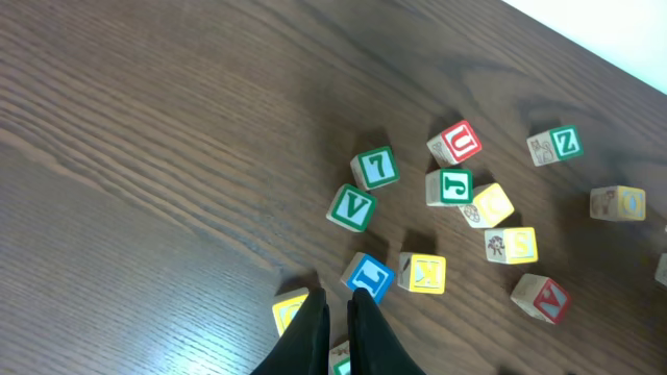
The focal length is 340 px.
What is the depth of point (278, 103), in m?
0.305
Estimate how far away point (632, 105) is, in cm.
36.4
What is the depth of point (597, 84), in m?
0.360
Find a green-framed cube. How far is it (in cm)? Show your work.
Pixel: (376, 172)
Edges: (369, 151), (380, 185)
Apparent size = √((380 - 369)² + (185 - 151)²) = 36 px
True size ≈ 2.9 cm
Distance = focal length × true size / apparent size = 340 × 2.9 / 36 = 27.4 cm
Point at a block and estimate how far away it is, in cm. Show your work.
Pixel: (352, 204)
Edges: (334, 200), (370, 216)
Apparent size = √((370 - 334)² + (216 - 200)²) = 39 px
True size ≈ 3.2 cm
Distance = focal length × true size / apparent size = 340 × 3.2 / 39 = 27.9 cm
